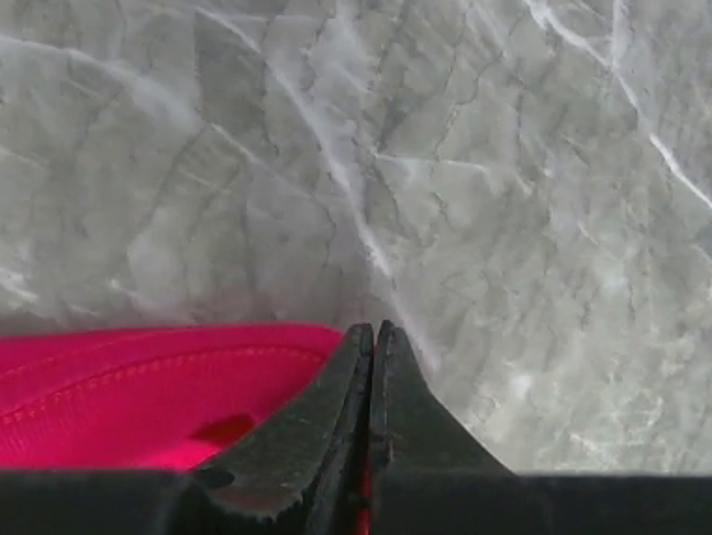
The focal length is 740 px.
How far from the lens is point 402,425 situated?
0.10 m

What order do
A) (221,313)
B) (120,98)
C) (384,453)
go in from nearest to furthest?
1. (384,453)
2. (120,98)
3. (221,313)

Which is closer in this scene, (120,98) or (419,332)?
(120,98)

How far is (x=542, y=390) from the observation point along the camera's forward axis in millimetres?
194

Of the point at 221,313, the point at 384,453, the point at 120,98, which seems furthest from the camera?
the point at 221,313

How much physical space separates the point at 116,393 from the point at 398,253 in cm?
6.7

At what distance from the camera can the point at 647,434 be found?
0.696 feet

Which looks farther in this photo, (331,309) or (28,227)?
(331,309)

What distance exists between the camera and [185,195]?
0.15 m

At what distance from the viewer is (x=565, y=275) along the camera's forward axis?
0.604 feet

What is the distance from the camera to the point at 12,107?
0.14 meters

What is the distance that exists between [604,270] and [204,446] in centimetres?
10.7

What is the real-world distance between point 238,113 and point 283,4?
0.075ft

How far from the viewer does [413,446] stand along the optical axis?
3.45 inches

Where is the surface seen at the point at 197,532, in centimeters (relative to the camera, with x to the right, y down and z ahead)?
(-0.8, 1.4, 3.8)

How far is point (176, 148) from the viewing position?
0.480 ft

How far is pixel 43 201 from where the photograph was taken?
0.14m

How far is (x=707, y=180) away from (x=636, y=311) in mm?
39

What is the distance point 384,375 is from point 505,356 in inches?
3.09

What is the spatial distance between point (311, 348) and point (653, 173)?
3.79 inches

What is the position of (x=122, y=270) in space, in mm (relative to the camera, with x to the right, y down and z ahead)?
(-47, 1, 151)

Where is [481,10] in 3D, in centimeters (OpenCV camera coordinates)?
(2.7, -5.5, 15.4)
